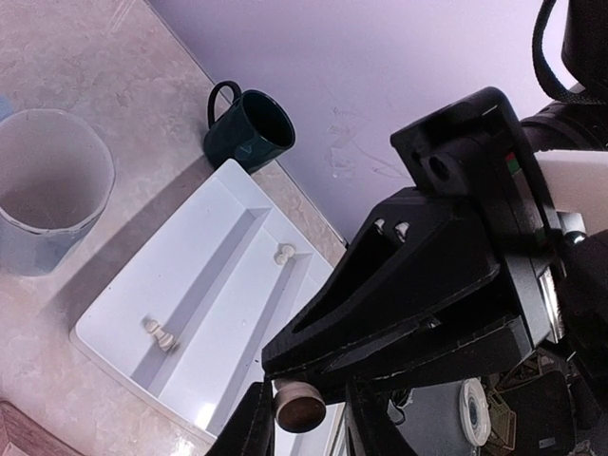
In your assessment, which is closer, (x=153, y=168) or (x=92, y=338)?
(x=92, y=338)

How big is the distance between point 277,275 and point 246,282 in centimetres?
5.3

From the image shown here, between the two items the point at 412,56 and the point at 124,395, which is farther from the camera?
the point at 412,56

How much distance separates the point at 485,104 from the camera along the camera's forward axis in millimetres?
77

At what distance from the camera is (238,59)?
52.6cm

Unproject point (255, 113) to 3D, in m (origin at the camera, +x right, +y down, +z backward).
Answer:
(-0.065, -0.148, -0.414)

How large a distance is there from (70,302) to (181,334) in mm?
105

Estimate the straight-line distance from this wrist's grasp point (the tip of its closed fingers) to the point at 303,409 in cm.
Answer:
0.9

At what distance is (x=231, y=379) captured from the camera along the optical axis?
296mm

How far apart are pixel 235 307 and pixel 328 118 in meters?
0.35

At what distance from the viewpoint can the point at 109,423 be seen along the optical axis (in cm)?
19.6

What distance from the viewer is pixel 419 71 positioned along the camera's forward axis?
0.45 m

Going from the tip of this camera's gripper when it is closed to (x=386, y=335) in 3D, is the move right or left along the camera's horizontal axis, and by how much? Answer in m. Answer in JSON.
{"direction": "right", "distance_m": 0.021}

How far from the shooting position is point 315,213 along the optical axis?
21.44 inches

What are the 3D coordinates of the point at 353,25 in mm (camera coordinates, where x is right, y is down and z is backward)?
(74, -309, -444)

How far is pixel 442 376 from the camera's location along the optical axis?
0.301 feet

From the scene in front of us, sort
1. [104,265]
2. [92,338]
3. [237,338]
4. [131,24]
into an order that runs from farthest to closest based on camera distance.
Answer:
1. [131,24]
2. [237,338]
3. [104,265]
4. [92,338]

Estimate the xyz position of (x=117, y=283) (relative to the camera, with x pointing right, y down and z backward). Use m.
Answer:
(-0.160, 0.047, -0.252)

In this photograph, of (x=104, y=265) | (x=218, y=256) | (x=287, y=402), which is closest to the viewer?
(x=287, y=402)

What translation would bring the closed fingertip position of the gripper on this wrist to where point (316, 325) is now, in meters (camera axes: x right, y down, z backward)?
(0.002, -0.022, -0.003)

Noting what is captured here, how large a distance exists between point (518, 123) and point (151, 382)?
29.1cm

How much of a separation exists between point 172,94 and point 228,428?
1.420ft

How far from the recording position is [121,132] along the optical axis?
1.039 ft

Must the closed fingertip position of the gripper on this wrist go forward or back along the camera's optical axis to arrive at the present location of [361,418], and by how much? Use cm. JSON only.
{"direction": "back", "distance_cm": 2.4}

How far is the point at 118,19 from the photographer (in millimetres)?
369

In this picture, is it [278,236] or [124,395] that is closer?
[124,395]
